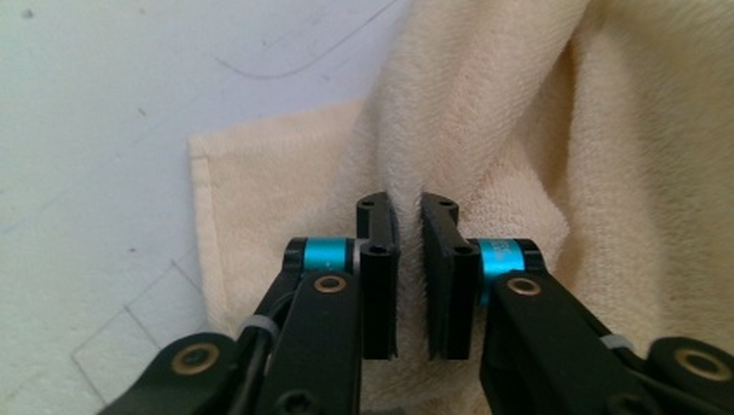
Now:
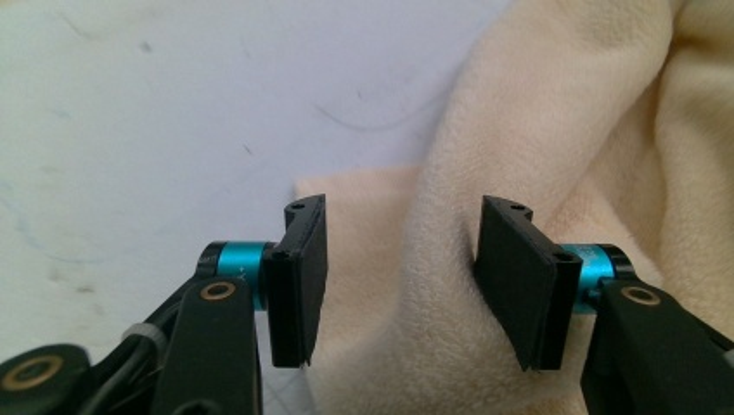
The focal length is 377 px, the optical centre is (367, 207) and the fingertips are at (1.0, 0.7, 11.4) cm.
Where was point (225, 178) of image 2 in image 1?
[117, 144]
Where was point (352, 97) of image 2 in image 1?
[255, 46]
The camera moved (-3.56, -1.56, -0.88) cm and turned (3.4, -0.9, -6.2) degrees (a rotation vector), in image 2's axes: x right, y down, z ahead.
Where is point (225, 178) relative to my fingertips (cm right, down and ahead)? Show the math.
In image 1: (117, 144)
Lens distortion: small
Without the rotation = (117, 144) rotated by (-3.4, 0.9, 6.2) degrees = (135, 142)
Shift in x = 135 - 225 = -90 px
Pixels from centre = 135 - 367 = -232 px
Depth = (focal length * move right - pixels from centre * move ahead) / shift = (377 * (-3.56) - (-232) * (-0.88)) / (-90) = (-1342.12 - 204.16) / (-90) = -1546.28 / (-90) = 17.2 cm
Right of the camera = (x - centre x) * depth / focal length = (225 - 367) * 17.2 / 377 = -6.5 cm
Down from the camera = (y - centre y) * depth / focal length = (178 - 207) * 17.2 / 377 = -1.3 cm
From the fingertips = (right, down, depth) - fingertips = (-6.5, -1.3, 17.2) - (1.0, 0.7, 11.4) = (-7.5, -2.0, 5.8) cm
Between the fingers? no
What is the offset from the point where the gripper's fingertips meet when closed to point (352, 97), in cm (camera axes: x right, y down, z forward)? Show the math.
In image 1: (255, 46)
Lens distortion: small
Without the rotation = (255, 46) rotated by (-3.4, 0.9, 6.2) degrees = (280, 62)
Shift in x = 280 - 352 = -72 px
Pixels from centre = 280 - 367 = -87 px
Depth = (focal length * move right - pixels from centre * move ahead) / shift = (377 * (-3.56) - (-87) * (-0.88)) / (-72) = (-1342.12 - 76.56) / (-72) = -1418.68 / (-72) = 19.7 cm
Right of the camera = (x - centre x) * depth / focal length = (352 - 367) * 19.7 / 377 = -0.8 cm
Down from the camera = (y - centre y) * depth / focal length = (97 - 207) * 19.7 / 377 = -5.7 cm
From the fingertips = (right, down, depth) - fingertips = (-0.8, -5.7, 19.7) - (1.0, 0.7, 11.4) = (-1.8, -6.4, 8.3) cm
Between the fingers? no
